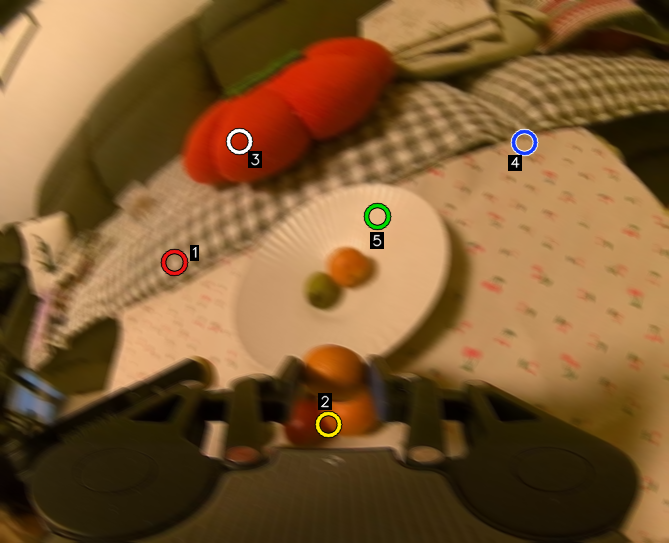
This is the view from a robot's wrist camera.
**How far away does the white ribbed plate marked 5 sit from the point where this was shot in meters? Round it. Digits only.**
0.30

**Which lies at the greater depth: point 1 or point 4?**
point 1

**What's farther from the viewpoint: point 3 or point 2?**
point 3

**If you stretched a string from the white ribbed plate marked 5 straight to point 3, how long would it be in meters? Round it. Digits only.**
0.19

